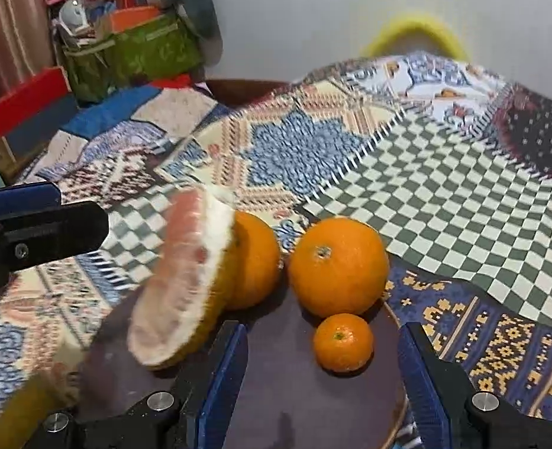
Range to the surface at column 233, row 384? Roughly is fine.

Roughly 9 centimeters.

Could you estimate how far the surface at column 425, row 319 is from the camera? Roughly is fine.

Roughly 22 centimeters.

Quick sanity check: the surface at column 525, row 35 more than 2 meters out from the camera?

No.

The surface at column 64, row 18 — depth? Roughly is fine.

Roughly 138 centimeters.

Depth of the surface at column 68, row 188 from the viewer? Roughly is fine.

Roughly 37 centimeters.

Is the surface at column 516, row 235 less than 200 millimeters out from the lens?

No.

